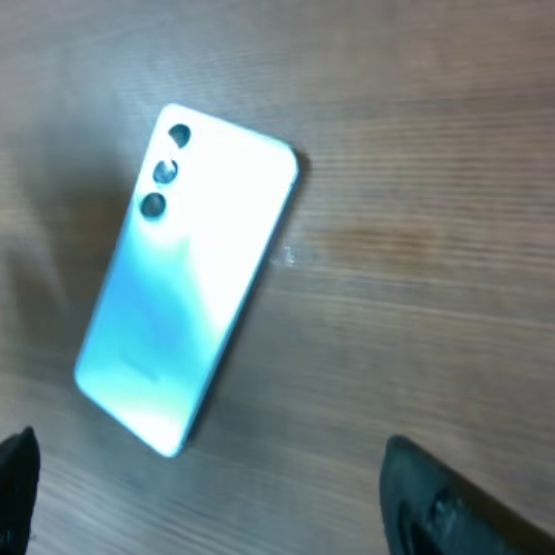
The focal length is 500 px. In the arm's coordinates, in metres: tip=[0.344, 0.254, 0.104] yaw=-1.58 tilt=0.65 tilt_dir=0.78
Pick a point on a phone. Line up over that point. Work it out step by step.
Phone: pixel (219, 171)
Where the gripper would land: (347, 368)
Error right in the picture ≈ -0.053 m
Error up in the picture ≈ 0.080 m
Picture right, in the arm's axes = (cos(yaw), sin(yaw)) = (cos(-1.58), sin(-1.58)) = (-0.009, -1.000)
Picture up, in the arm's axes = (-sin(yaw), cos(yaw)) = (1.000, -0.009)
Move = error right × picture right + error up × picture up = -0.053 × (-0.009, -1.000) + 0.080 × (1.000, -0.009) = (0.080, 0.052) m
Goal = tip + move = (0.344, 0.254) + (0.080, 0.052) = (0.424, 0.306) m
Length of the move = √(0.080² + 0.052²) = 0.095 m
Lined up before moving (within 0.02 m)? 0.095 ≥ 0.02, so no
